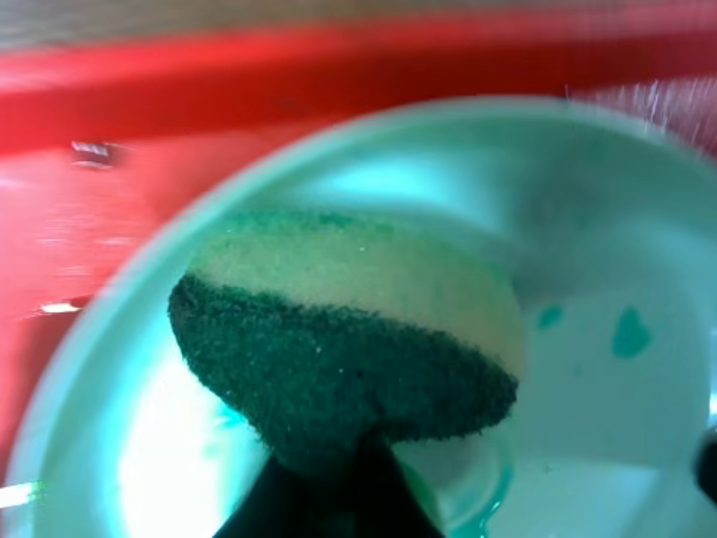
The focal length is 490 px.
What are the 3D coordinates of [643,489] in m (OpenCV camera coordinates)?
(0.083, 0.064, 0.144)

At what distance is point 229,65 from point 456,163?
0.050 meters

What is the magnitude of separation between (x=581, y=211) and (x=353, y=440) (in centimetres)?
7.6

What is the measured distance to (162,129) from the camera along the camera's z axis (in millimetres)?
93

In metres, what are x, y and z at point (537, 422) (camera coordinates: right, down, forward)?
(0.047, 0.040, 0.129)

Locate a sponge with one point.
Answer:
(348, 344)

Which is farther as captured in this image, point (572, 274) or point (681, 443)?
point (681, 443)

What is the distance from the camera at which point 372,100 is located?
0.334 ft

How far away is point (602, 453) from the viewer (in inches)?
5.40

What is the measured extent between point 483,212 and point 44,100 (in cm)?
8.9

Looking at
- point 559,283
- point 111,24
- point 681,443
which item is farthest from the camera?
point 681,443

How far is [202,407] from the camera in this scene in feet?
0.351

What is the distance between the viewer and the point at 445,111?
0.339 ft

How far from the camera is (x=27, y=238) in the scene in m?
0.095

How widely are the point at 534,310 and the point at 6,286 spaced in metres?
0.118

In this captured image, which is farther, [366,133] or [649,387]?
[649,387]

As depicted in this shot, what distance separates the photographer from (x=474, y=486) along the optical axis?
0.427 ft

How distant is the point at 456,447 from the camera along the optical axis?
0.124 metres
